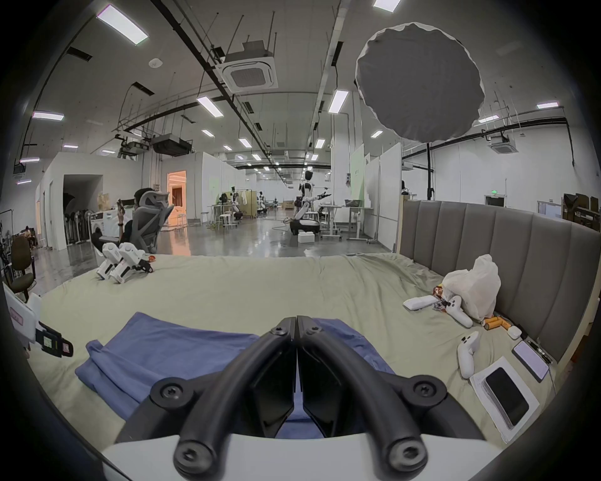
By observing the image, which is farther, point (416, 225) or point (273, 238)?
point (273, 238)

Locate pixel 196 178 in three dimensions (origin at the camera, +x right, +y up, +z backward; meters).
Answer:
(-3.994, 2.380, -5.806)

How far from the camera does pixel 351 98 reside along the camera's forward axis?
4.80 meters

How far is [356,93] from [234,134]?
16.623ft

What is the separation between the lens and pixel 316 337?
0.07 meters

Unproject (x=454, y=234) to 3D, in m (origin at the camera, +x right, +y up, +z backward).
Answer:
(0.652, 0.028, -0.570)

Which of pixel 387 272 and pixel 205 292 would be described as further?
pixel 387 272

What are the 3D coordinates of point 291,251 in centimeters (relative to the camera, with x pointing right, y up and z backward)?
(-15.1, -17.9, -294.1)

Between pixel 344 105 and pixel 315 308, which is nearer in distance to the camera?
pixel 315 308

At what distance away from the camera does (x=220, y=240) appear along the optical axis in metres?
3.77

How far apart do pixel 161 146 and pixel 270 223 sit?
5203mm

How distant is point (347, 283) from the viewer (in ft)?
2.21

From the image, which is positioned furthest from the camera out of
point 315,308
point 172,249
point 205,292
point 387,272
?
point 172,249

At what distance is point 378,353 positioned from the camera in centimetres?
31.2

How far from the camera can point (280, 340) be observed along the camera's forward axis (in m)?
0.08

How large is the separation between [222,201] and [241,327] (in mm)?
6090

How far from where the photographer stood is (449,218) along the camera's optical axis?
23.60 inches

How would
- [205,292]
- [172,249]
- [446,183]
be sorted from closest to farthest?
[205,292] < [172,249] < [446,183]

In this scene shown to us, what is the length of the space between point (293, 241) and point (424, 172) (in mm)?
6980

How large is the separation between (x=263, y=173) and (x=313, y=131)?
8.859ft

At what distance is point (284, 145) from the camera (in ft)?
23.61

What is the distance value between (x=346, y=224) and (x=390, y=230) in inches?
108.58

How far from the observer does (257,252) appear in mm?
2948
